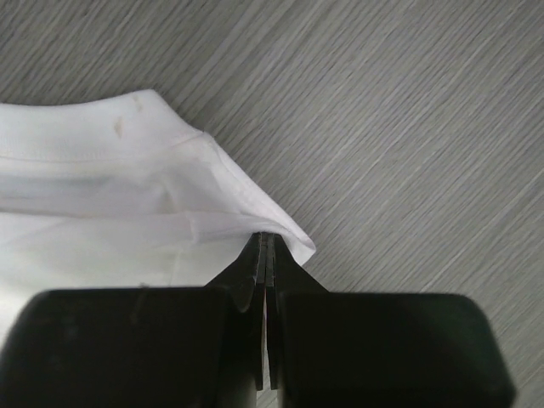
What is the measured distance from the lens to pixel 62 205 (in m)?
0.143

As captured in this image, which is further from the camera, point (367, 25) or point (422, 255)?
point (422, 255)

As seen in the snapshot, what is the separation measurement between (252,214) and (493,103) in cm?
12.5

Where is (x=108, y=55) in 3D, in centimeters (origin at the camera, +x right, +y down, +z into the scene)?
(-6.6, -5.9, 13.1)

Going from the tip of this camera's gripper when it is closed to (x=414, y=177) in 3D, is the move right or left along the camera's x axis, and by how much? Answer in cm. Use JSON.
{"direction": "right", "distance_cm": 7.0}

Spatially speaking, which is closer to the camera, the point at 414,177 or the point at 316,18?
the point at 316,18

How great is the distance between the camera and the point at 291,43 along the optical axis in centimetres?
13.9

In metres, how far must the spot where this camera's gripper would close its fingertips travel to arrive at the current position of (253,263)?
0.043

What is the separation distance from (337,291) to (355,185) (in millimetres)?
57

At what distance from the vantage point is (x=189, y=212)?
15.1 cm

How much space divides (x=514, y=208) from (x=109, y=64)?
0.662 ft

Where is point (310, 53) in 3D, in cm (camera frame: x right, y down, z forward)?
(1.6, -6.3, 14.0)

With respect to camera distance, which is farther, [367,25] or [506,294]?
[506,294]

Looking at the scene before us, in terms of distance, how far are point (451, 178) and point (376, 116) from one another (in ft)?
0.163

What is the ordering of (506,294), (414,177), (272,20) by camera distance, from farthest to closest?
(506,294), (414,177), (272,20)

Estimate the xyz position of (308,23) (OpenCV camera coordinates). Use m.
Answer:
(0.014, -0.075, 0.138)

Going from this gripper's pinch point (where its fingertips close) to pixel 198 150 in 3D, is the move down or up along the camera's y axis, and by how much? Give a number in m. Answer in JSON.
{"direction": "up", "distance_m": 0.041}

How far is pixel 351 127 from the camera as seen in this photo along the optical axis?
15.0 cm

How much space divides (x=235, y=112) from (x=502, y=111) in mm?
126

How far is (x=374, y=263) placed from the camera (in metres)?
0.166

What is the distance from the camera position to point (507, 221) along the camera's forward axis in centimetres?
17.0

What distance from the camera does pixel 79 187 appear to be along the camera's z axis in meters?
0.142

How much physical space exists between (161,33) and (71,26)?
34 mm

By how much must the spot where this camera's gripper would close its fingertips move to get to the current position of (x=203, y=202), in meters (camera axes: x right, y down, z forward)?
(-0.029, -0.018, 0.002)

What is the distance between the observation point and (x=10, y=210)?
140 mm

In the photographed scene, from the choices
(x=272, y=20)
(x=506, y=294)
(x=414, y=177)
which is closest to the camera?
(x=272, y=20)

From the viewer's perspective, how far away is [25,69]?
129 mm
